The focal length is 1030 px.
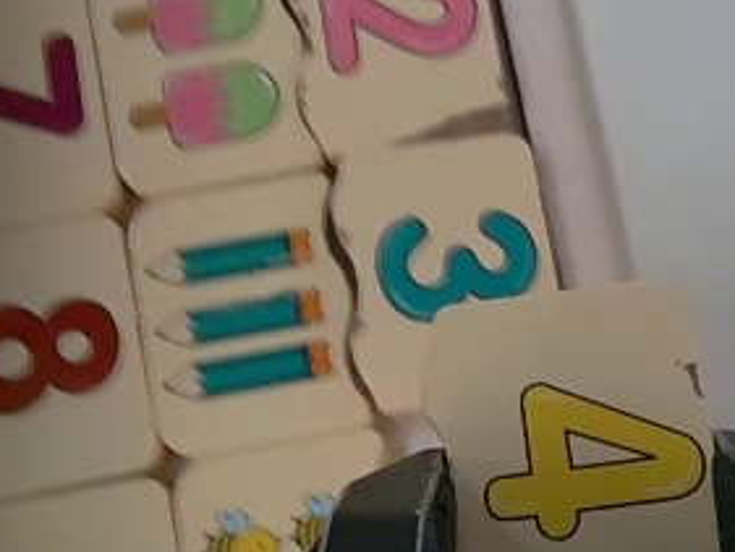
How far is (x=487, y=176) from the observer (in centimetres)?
14.0

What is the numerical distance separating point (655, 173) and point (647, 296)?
0.155 ft

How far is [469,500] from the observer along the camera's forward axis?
93 mm

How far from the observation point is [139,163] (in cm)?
14.4

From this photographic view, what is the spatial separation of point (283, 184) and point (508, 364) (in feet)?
0.177

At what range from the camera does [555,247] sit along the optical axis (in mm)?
138

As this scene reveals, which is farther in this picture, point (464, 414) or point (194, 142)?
point (194, 142)

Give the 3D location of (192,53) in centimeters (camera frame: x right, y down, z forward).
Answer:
(-2.3, -3.0, 14.8)

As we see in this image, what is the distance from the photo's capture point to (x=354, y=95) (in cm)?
14.4

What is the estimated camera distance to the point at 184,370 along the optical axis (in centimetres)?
13.6

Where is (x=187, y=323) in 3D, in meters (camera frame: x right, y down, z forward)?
(-0.023, 0.006, 0.138)

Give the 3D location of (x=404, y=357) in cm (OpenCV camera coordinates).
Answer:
(0.5, 1.1, 13.4)

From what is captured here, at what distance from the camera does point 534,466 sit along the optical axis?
0.093 meters

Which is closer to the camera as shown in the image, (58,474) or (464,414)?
(464,414)

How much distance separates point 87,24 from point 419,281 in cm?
5.8

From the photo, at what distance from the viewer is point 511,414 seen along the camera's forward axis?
0.096 meters

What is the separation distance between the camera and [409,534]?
7.9cm

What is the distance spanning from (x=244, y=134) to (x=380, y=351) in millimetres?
35

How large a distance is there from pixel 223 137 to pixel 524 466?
71 millimetres

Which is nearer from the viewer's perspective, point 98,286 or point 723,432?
point 723,432
